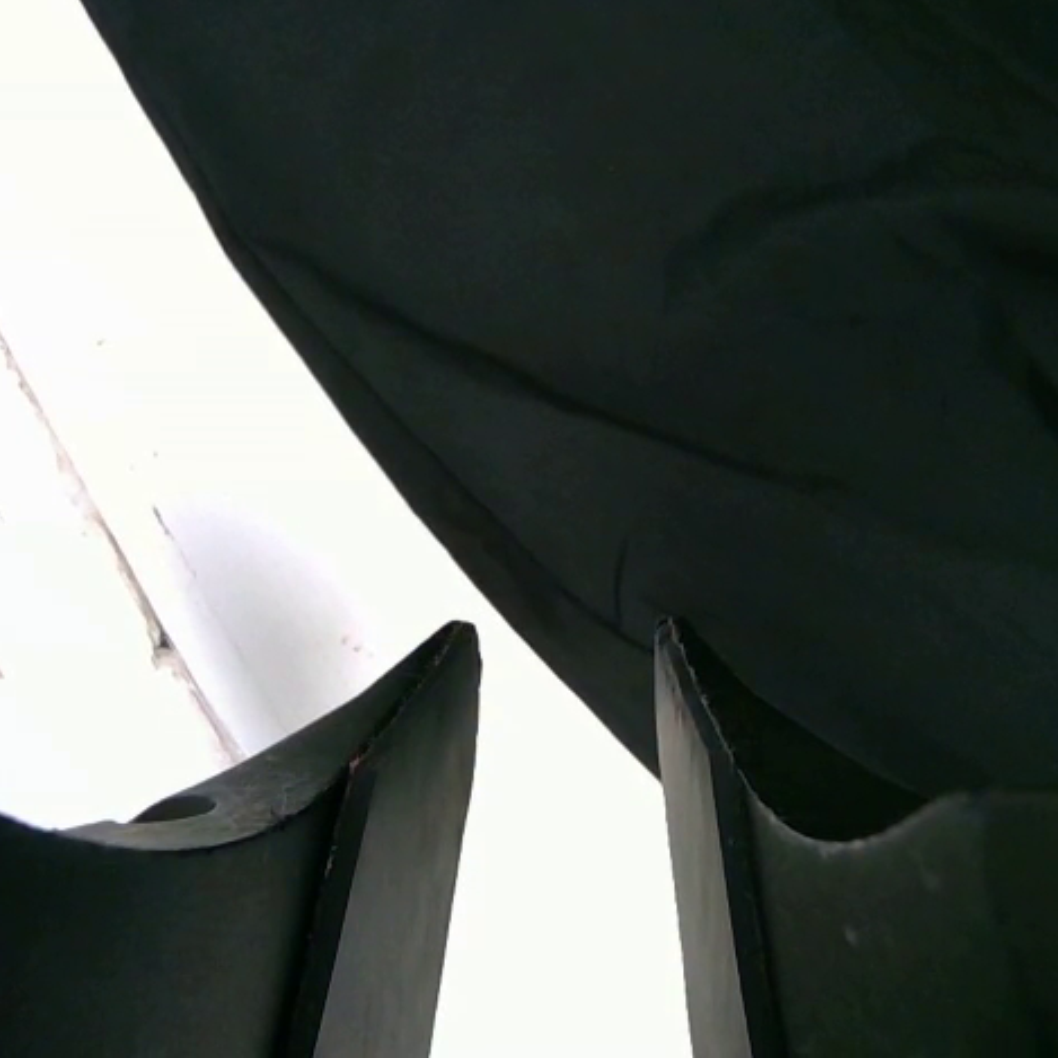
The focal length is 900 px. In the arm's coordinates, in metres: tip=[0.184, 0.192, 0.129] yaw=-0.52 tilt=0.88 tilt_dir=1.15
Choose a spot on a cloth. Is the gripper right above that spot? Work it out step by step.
Cloth: at (820, 271)
Spot straight below the gripper: (624, 589)
Error right in the image ≈ 0.054 m
Error up in the image ≈ 0.085 m
Image right, in the arm's axes = (cos(yaw), sin(yaw)) = (cos(-0.52), sin(-0.52)) = (0.868, -0.497)
Image up, in the arm's axes = (-sin(yaw), cos(yaw)) = (0.497, 0.868)
Move = error right · image right + error up · image up = 0.054 · (0.868, -0.497) + 0.085 · (0.497, 0.868) = (0.089, 0.047) m
New position = tip + move = (0.184, 0.192) + (0.089, 0.047) = (0.273, 0.239) m
Length of the move = √(0.089² + 0.047²) = 0.101 m
Lined up (within 0.02 m)? 0.101 ≥ 0.02, so no
